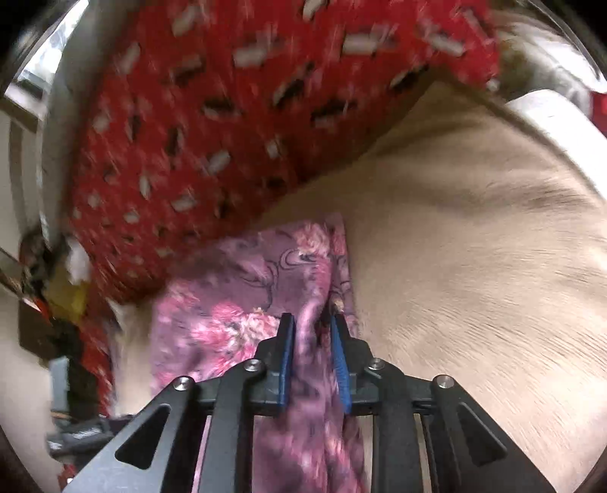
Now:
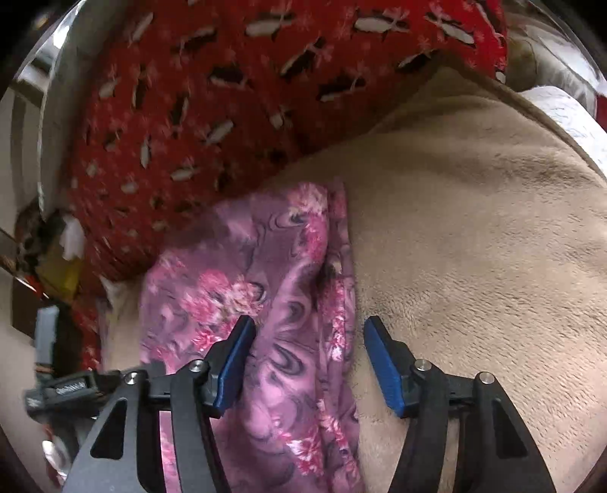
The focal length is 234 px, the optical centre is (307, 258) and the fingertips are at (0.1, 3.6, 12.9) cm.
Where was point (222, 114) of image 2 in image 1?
[218, 145]
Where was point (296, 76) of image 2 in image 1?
[288, 105]
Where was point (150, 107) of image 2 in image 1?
[146, 140]
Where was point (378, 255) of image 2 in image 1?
[376, 291]
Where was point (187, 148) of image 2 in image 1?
[186, 178]
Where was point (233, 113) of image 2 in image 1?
[229, 144]
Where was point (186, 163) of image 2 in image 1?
[186, 193]
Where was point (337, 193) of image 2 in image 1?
[337, 230]
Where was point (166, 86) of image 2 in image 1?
[159, 119]
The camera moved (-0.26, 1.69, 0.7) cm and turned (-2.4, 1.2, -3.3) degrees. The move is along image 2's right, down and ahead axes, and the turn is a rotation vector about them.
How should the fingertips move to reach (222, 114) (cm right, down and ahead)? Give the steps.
Match in image 1: (218, 145)
Lens distortion: too large to triangulate
Estimated depth: about 19.4 cm
Right of the camera: about -8.6 cm
Down from the camera: about -14.6 cm
From the fingertips = (right, down, depth) - fingertips = (-8.6, -14.6, 19.4) - (0.1, 3.6, 12.9) = (-8.7, -18.2, 6.5) cm
Between the fingers? no
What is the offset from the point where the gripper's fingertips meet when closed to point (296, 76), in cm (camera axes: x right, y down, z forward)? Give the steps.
Match in image 1: (288, 105)
Lens distortion: too large to triangulate
Estimated depth: about 16.3 cm
Right of the camera: about -1.0 cm
Down from the camera: about -16.3 cm
From the fingertips = (right, down, depth) - fingertips = (-1.0, -16.3, 16.3) - (0.1, 3.6, 12.9) = (-1.1, -19.9, 3.4) cm
Between the fingers? no
